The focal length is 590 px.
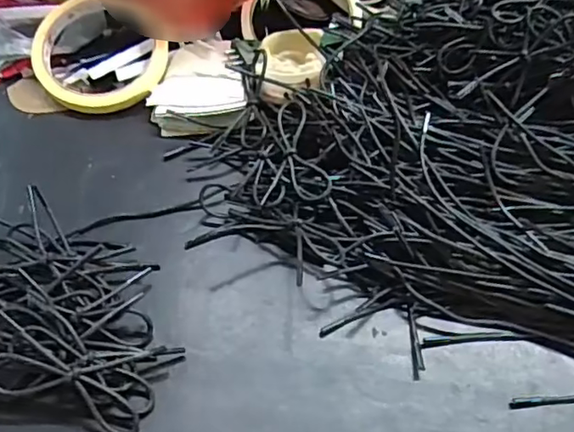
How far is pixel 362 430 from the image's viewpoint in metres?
0.285

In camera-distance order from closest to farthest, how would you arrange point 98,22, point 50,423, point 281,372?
point 50,423
point 281,372
point 98,22

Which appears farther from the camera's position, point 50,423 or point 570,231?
point 570,231

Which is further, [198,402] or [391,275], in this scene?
[391,275]

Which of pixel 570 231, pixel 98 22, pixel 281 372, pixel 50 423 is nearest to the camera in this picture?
pixel 50 423

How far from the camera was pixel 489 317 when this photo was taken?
0.324m

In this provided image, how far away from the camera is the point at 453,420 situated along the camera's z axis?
29.4 cm

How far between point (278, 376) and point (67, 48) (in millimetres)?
281

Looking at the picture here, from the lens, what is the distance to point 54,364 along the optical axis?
271 millimetres

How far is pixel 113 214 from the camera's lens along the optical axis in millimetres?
358

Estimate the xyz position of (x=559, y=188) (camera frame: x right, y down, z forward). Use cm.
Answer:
(16.9, -1.7, 36.4)

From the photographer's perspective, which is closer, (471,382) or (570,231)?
(471,382)

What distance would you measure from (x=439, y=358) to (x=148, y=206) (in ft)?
0.634

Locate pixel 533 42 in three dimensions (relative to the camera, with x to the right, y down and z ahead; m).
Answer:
(0.153, -0.107, 0.362)

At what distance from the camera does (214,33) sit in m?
0.427

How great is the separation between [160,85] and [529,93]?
0.810ft

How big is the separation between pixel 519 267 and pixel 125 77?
0.941 feet

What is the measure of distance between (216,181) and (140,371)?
0.135 metres

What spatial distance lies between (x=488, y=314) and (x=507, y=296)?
0.014m

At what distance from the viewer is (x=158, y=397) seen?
0.286m

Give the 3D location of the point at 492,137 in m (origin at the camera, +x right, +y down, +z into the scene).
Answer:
(0.128, -0.049, 0.366)

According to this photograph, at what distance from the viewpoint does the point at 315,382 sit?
0.300 meters

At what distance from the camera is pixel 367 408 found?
292mm
